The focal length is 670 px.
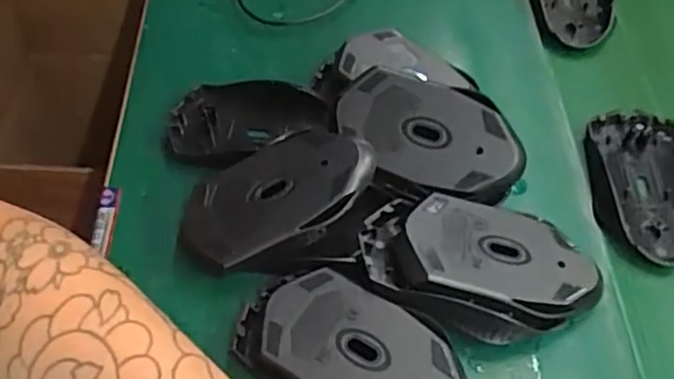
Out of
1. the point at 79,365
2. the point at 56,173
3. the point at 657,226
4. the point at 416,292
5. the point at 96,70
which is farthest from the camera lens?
the point at 96,70

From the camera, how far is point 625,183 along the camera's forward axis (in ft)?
1.416

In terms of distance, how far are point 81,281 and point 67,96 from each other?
816mm

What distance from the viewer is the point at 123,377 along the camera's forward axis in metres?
0.285

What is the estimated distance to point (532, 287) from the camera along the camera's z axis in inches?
13.78

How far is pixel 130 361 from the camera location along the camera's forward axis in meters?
0.288

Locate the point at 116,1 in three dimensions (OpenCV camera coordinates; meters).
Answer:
(-0.289, -0.247, 0.884)

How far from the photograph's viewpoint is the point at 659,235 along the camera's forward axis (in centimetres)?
41.0

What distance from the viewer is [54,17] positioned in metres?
0.941

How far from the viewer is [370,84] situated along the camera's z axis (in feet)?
1.315

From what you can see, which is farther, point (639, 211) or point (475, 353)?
point (639, 211)

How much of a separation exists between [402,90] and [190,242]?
0.151m

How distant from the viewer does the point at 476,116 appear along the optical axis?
390 mm

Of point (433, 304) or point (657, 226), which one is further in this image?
point (657, 226)

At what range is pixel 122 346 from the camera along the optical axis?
0.293m

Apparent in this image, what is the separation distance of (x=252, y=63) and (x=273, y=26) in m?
0.032

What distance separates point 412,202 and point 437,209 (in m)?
0.020

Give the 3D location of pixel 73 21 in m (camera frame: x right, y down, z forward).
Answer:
(-0.368, -0.234, 0.940)

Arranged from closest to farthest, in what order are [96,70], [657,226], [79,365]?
[79,365]
[657,226]
[96,70]

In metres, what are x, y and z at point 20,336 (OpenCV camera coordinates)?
(-0.139, 0.065, 0.300)

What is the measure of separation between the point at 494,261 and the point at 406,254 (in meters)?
0.047

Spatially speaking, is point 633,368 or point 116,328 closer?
point 116,328

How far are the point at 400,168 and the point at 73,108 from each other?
81.2 cm
